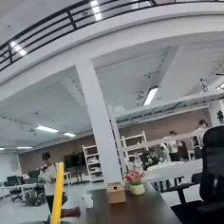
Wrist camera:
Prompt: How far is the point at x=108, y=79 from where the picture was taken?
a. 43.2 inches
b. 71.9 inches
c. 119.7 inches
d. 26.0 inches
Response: c.

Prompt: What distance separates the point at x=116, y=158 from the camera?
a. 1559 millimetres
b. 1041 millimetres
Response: a.

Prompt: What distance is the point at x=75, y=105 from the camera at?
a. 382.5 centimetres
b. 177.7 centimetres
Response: a.

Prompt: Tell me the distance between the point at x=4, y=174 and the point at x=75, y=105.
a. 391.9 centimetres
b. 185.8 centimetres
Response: a.

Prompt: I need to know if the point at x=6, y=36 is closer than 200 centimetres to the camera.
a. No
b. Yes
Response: a.

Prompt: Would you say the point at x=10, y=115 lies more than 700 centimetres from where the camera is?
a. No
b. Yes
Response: a.

